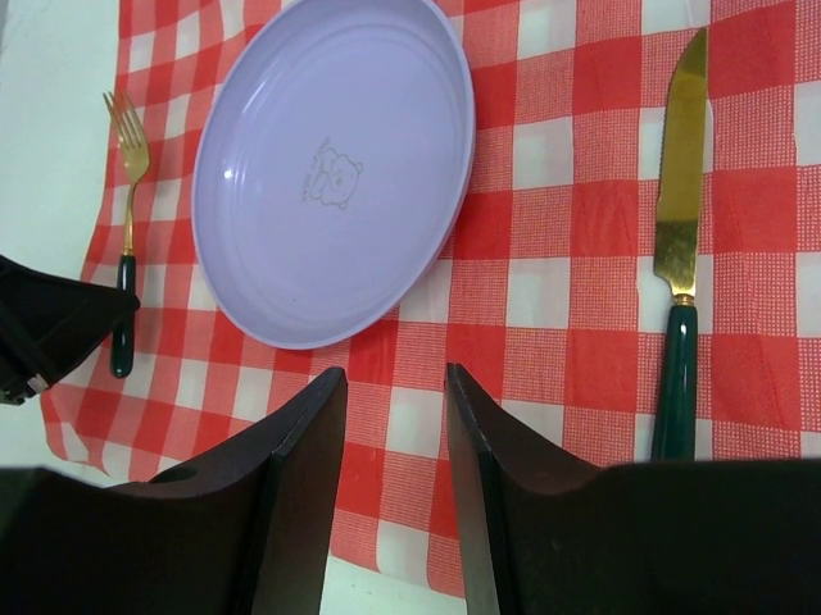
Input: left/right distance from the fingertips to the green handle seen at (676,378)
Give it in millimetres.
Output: 105 millimetres to the right.
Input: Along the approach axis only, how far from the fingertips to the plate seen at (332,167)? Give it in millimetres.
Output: Approximately 169 millimetres.
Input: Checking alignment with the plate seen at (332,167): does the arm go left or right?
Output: Left.
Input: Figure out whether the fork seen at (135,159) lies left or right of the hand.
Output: Left.
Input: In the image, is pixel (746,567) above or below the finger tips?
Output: Below.
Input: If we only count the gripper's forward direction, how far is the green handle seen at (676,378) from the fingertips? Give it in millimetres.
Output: Approximately 21 millimetres.
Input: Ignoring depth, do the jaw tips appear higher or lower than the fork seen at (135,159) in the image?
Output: Lower.
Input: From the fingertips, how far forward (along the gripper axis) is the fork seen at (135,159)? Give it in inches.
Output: Approximately 10.4 inches.
